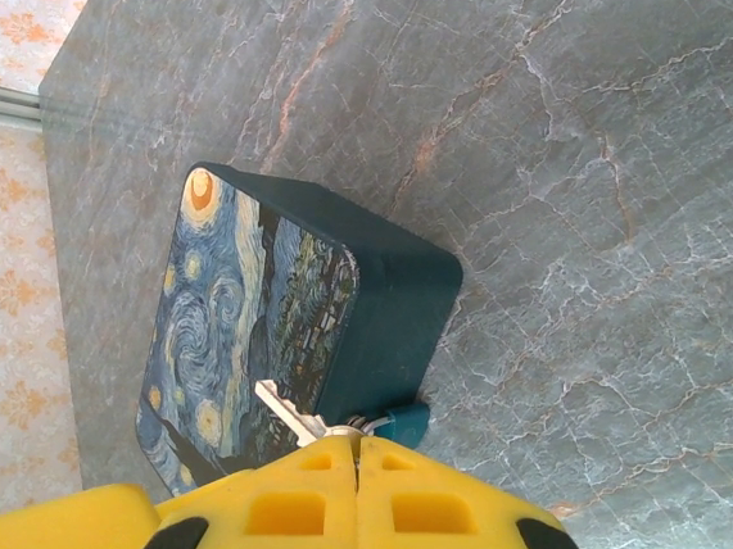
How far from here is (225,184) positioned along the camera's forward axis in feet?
0.75

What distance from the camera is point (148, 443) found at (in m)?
0.28

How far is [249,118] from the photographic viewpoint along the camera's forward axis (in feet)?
1.11

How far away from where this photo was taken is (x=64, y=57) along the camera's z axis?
583 millimetres

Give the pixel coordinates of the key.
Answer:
(304, 425)

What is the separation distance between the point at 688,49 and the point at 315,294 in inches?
6.15

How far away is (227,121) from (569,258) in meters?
0.26

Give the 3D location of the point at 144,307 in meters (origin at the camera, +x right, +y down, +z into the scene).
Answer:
(-0.201, 0.030, 0.450)

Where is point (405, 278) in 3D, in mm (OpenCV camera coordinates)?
(15, 2, 198)

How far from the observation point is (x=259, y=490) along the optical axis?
71mm

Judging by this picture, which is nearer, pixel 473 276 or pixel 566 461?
pixel 566 461

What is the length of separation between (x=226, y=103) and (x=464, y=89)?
197 millimetres

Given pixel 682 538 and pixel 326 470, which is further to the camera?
pixel 682 538

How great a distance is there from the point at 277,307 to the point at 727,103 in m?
0.17

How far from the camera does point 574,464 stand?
7.89 inches

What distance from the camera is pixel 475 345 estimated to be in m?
0.23

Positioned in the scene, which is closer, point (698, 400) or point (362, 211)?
point (698, 400)

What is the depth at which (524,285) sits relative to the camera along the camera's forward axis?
213mm
